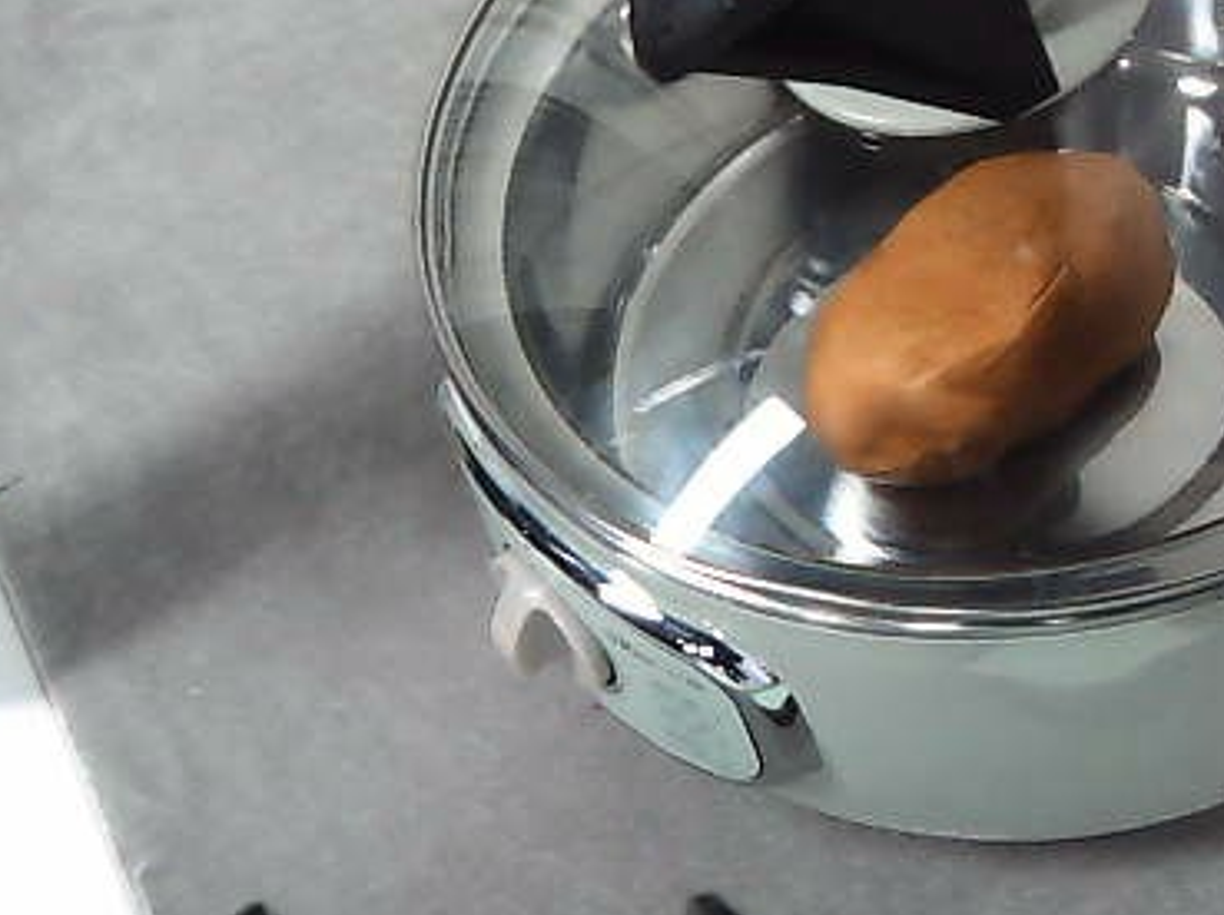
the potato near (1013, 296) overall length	0.091 m
